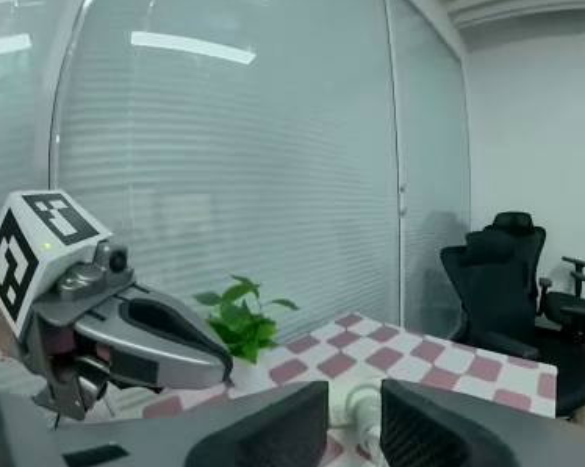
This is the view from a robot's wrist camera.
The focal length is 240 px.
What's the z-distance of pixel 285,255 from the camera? I'd estimate 66.7 centimeters.
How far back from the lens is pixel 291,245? 67.7 centimeters or so.
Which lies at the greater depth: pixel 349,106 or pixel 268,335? pixel 349,106
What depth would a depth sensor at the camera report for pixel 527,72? It's about 118.5 centimeters away.
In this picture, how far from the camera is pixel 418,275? I'd say 108.3 centimeters.
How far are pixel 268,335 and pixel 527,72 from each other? It comes to 261.8 centimeters.
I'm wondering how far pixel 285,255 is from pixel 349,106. My estimate is 57.1 centimeters.
